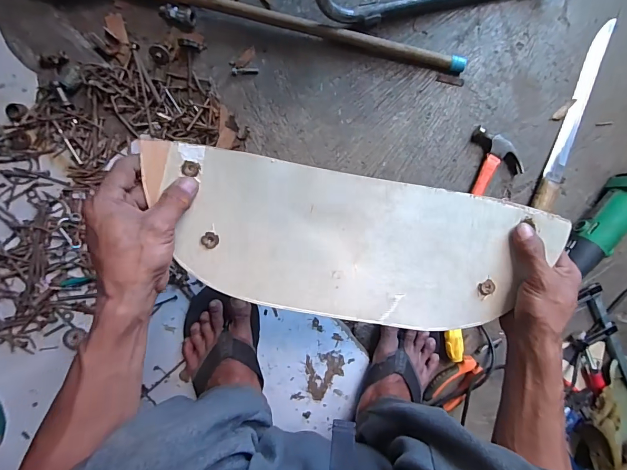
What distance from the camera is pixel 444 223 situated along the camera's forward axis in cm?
39.0

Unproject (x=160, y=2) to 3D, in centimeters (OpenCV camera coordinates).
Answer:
(-21.7, -33.5, 55.6)

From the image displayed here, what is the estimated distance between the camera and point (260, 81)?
581mm

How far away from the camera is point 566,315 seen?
342mm

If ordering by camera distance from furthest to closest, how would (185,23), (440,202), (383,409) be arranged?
(185,23) > (383,409) > (440,202)

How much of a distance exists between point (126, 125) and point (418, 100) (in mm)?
445

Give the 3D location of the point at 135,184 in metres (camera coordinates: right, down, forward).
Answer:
(-0.165, -0.048, 0.365)

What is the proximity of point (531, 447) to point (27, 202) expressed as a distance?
0.71 metres

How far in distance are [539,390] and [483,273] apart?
0.13 metres

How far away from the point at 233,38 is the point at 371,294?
445 mm

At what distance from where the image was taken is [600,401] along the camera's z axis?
57.4cm

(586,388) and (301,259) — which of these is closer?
(301,259)

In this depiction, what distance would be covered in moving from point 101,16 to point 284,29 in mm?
264

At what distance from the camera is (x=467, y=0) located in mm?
551

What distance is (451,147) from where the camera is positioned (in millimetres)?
579

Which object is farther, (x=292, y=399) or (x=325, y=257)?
(x=292, y=399)

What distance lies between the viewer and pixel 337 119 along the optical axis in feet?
1.91

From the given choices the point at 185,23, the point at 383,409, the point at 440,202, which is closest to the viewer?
the point at 440,202

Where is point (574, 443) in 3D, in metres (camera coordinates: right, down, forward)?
(0.466, 0.373, 0.604)

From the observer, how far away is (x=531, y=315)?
352mm

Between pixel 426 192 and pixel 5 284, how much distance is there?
0.60m

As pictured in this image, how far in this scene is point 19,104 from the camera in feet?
1.81

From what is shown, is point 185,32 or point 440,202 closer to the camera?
point 440,202
